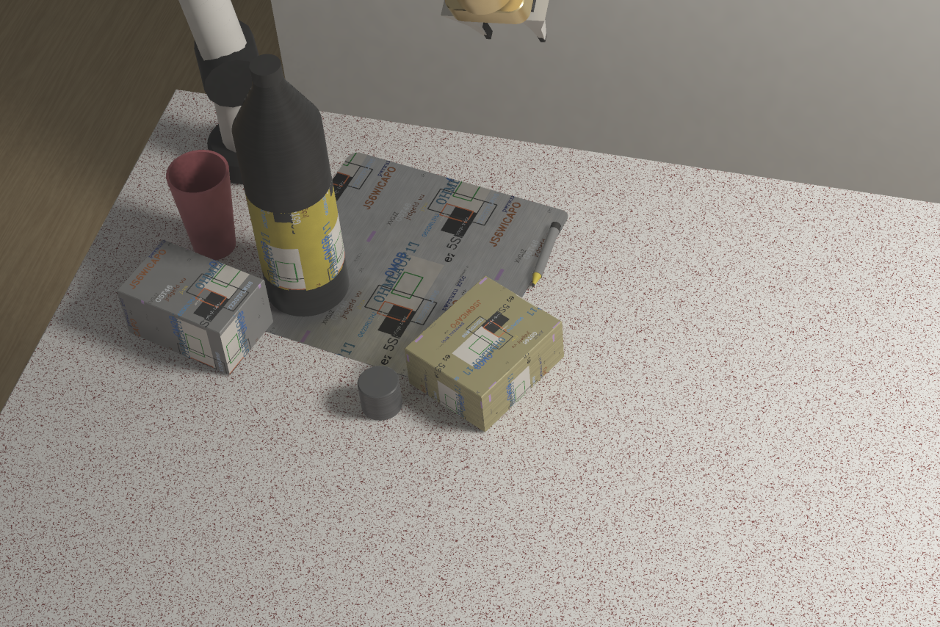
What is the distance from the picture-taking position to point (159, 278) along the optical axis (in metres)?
2.080

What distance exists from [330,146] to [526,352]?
1.393 ft

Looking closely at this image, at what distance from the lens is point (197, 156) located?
214.0cm

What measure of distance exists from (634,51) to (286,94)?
72.9 cm

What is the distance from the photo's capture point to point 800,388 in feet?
6.613

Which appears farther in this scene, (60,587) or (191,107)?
(191,107)

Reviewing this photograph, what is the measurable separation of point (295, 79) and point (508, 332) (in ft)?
2.808

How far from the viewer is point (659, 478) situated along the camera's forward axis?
1955mm

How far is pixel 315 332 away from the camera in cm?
210.5

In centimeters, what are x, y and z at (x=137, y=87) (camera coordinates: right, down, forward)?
(-58.1, -39.6, 356.5)

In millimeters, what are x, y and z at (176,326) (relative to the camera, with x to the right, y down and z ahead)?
(-296, 13, 2061)

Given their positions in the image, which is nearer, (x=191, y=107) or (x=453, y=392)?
(x=453, y=392)

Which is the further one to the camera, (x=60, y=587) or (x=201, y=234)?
(x=201, y=234)

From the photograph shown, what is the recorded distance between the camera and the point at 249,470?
6.547ft

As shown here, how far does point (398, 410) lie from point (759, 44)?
75.0 cm

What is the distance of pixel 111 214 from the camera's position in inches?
88.23

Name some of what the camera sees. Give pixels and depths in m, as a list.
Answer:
- cup [204,201]: 2.105 m
- cylinder [380,393]: 2.000 m

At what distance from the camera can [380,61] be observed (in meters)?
2.681
